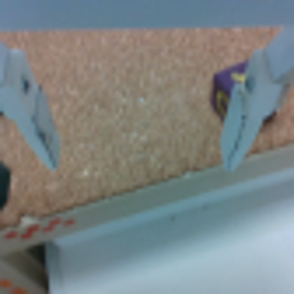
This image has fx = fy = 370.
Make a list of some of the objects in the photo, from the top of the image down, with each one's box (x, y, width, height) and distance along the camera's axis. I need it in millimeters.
1. purple box: [210, 63, 38, 56]; 257 mm
2. white plastic bin: [46, 168, 248, 126]; 339 mm

